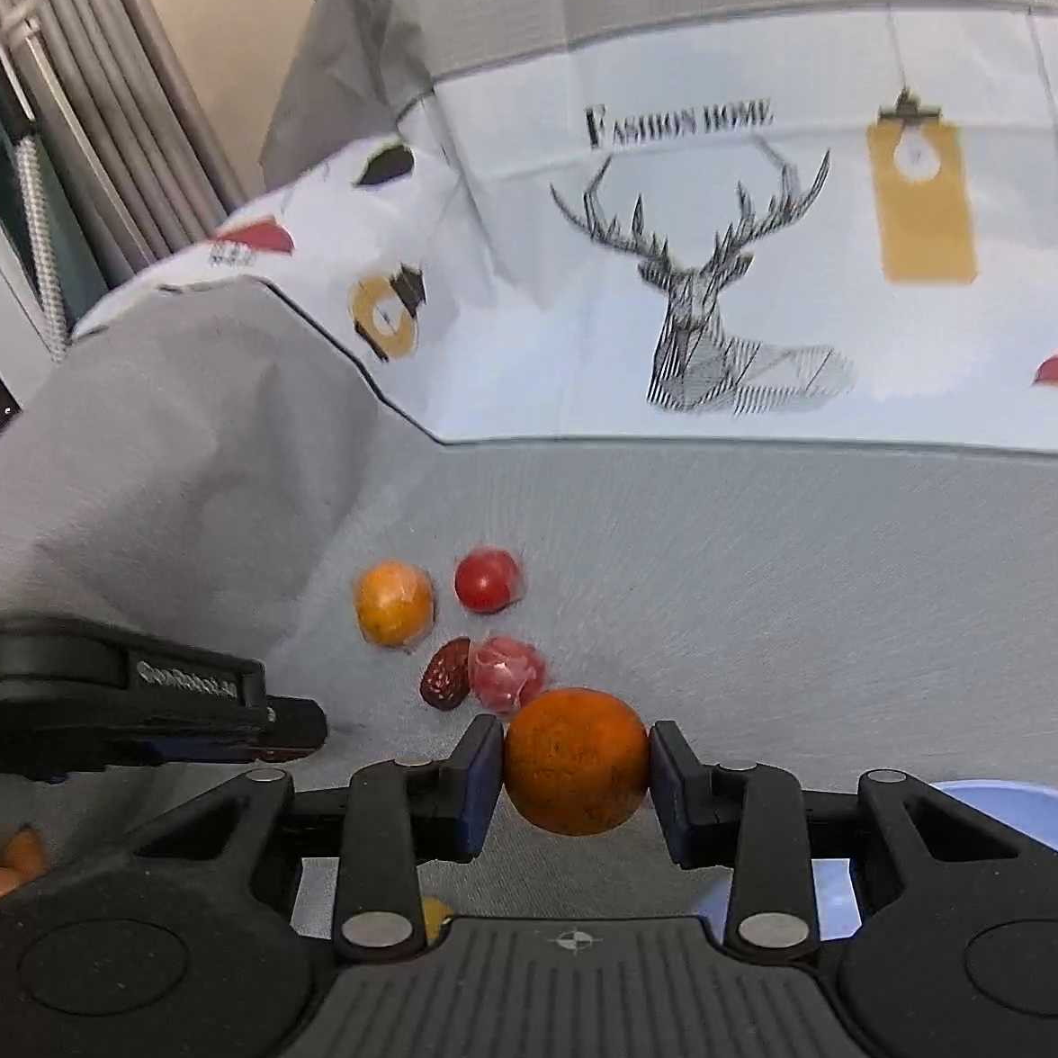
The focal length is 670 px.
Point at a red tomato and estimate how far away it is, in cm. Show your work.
Position in the image: (487, 579)
Edge pixels: (453, 581), (523, 581)
Size in the image = 523 - 453 = 70 px
Actual size: about 3.2 cm
Depth = focal length * actual size / size in the image = 670 * 3.2 / 70 = 30.6 cm
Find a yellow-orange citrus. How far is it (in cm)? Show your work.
Position in the image: (395, 602)
Edge pixels: (394, 561), (394, 648)
Size in the image = 648 - 561 = 87 px
Actual size: about 4.1 cm
Depth = focal length * actual size / size in the image = 670 * 4.1 / 87 = 31.6 cm
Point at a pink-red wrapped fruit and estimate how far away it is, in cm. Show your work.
Position in the image: (505, 669)
Edge pixels: (473, 694), (533, 647)
Size in the image = sqrt((533 - 473)^2 + (694 - 647)^2) = 76 px
Actual size: about 3.1 cm
Depth = focal length * actual size / size in the image = 670 * 3.1 / 76 = 27.3 cm
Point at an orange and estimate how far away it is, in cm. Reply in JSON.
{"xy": [577, 759], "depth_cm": 13.2}
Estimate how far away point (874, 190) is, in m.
0.338
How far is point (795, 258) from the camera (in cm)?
37.2
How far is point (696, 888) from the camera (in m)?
0.207
